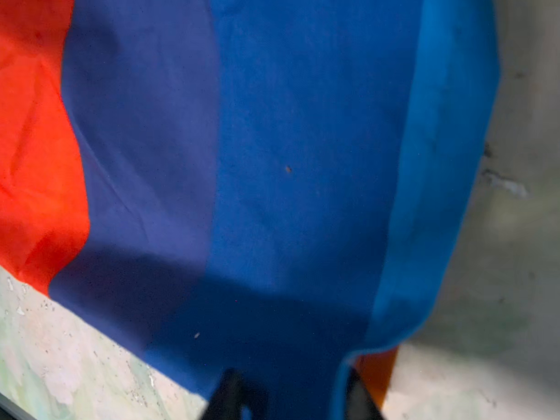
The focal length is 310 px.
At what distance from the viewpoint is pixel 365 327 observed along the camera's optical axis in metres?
0.105

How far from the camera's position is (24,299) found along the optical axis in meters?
0.280

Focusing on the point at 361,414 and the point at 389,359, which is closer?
the point at 361,414

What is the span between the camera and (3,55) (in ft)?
0.540

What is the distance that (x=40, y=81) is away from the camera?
15.6cm

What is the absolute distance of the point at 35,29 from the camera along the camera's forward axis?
146 millimetres

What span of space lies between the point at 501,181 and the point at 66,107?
7.08 inches

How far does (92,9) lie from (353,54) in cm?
11.2

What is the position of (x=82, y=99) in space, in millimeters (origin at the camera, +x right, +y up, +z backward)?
(-89, 47, -140)

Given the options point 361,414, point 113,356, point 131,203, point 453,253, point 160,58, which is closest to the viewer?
point 361,414

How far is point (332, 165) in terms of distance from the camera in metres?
0.096

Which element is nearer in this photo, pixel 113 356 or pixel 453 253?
pixel 453 253

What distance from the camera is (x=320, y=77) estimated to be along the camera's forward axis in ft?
0.291

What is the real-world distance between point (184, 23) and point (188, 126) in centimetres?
3.3

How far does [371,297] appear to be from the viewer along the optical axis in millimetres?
103

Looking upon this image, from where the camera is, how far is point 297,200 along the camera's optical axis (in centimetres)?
10.4

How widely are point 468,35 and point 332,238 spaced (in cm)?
6.4

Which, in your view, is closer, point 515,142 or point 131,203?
point 515,142

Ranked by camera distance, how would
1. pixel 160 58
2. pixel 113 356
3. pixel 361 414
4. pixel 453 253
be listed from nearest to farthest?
pixel 361 414, pixel 453 253, pixel 160 58, pixel 113 356

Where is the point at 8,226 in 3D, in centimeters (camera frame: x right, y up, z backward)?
(-20.5, -1.1, -23.7)

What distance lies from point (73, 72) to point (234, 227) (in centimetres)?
10.2

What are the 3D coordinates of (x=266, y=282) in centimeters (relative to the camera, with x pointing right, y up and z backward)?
(-0.5, -2.6, -12.1)

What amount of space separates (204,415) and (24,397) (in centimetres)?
39.2
